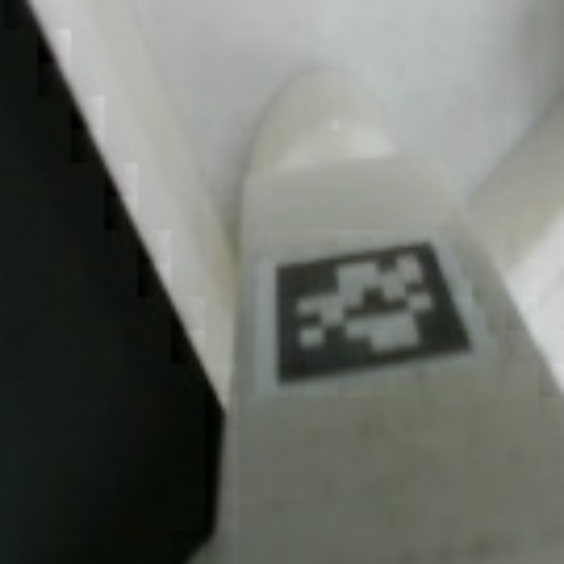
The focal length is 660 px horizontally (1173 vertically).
point <227, 261> distance from viewpoint	14 cm.
straight-line distance point <398, 52> to point <131, 73>	5 cm.
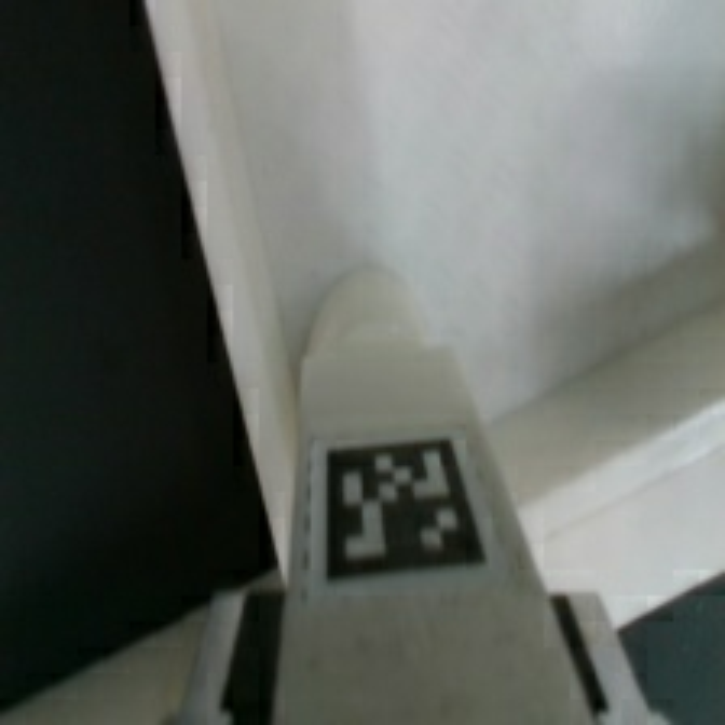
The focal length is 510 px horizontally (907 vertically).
point <127, 270> distance from viewpoint	13 cm.
straight-line distance point <85, 483> to point <127, 270>	4 cm.
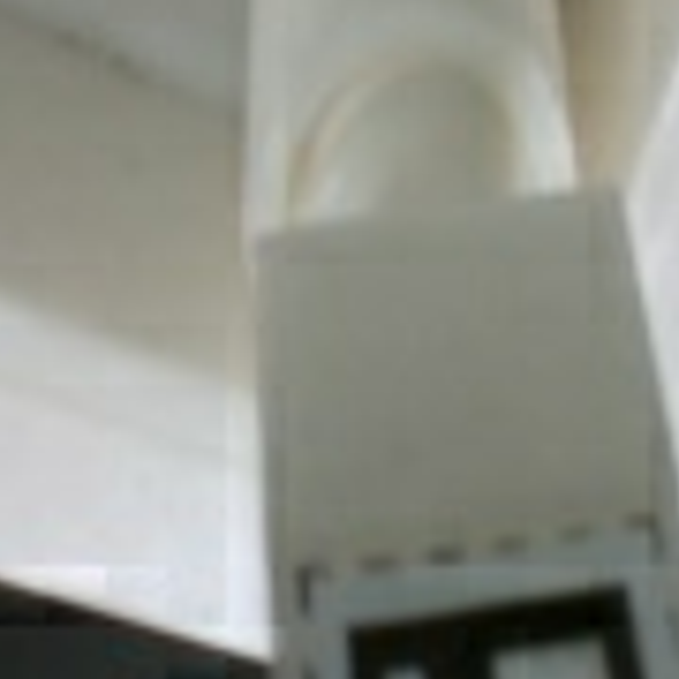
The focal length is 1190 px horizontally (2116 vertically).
point <524, 94> distance from viewpoint	11 cm.
straight-line distance point <215, 71> to point <101, 584>	4 cm.
